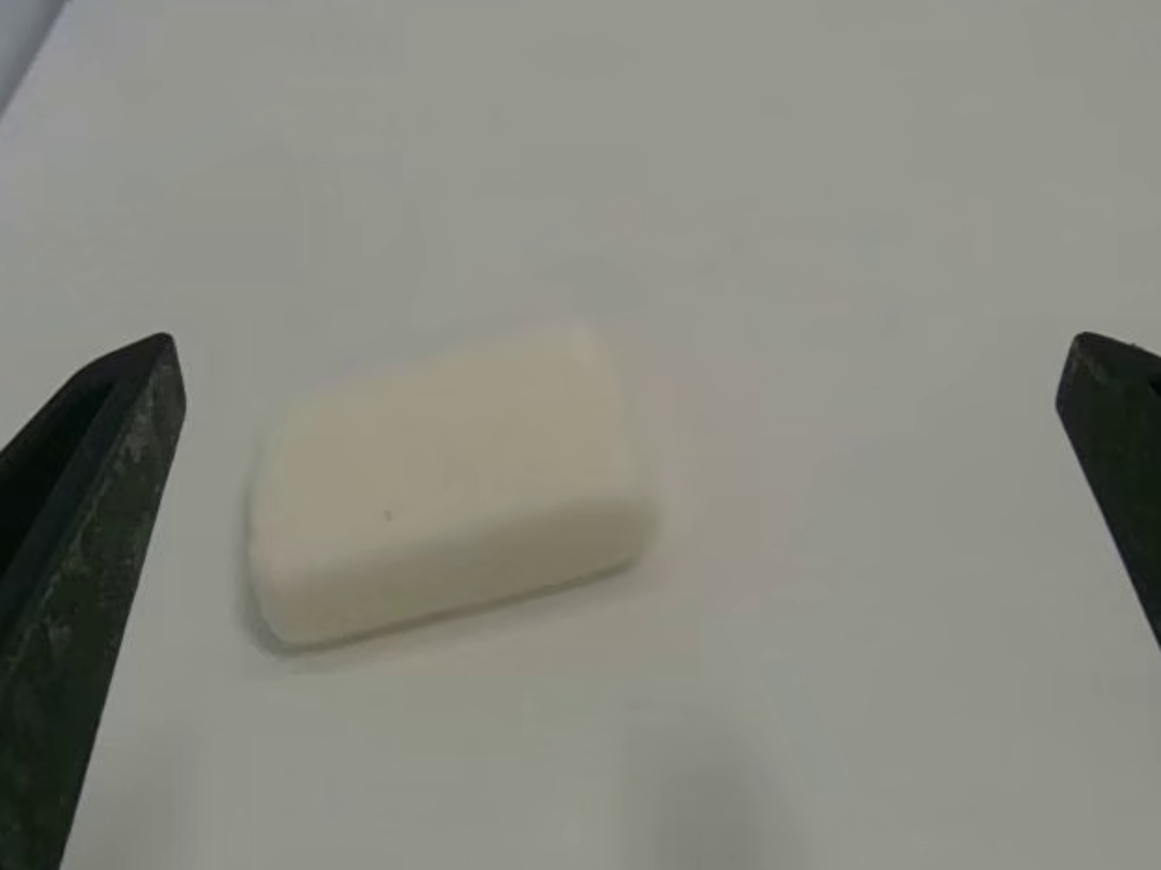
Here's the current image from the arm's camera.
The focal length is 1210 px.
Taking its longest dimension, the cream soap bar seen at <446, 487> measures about 8.5 centimeters.
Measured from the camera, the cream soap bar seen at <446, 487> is 24.8 centimeters away.
